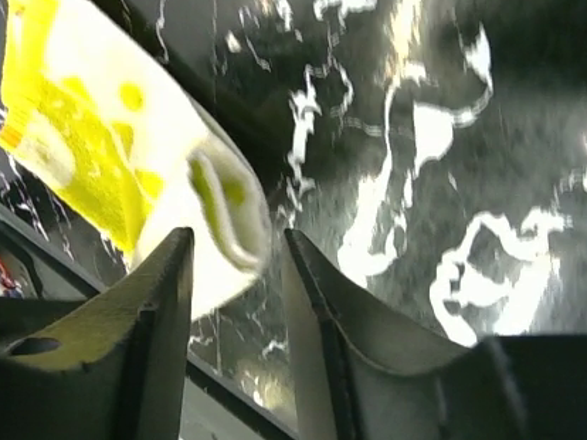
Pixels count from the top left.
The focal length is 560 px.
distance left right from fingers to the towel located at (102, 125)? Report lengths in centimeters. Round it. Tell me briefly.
Close to 7 cm left.

